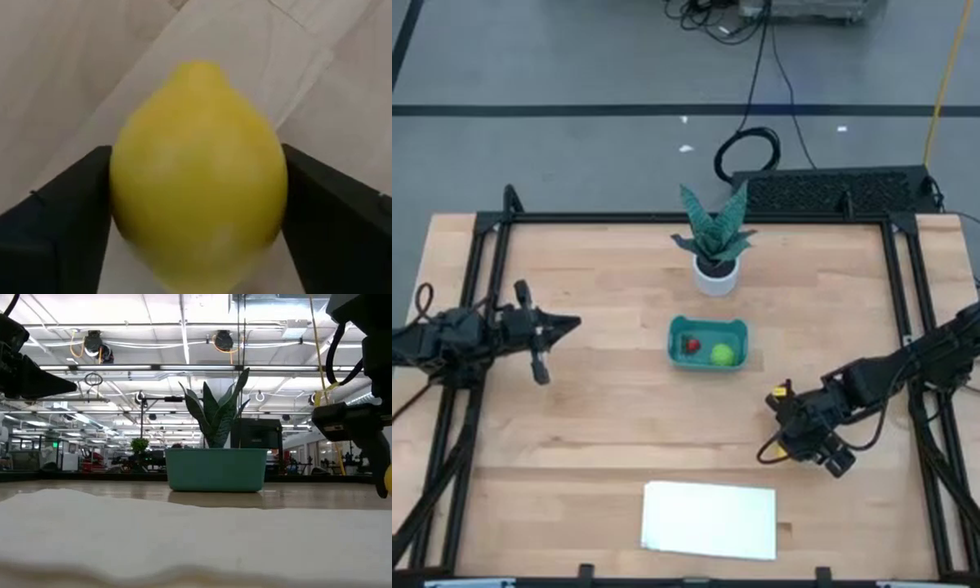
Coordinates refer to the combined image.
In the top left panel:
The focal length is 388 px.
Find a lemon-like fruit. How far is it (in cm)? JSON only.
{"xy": [200, 184], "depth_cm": 7.7}
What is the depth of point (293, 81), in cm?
12.1
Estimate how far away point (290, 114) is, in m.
0.120
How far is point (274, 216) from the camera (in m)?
0.083
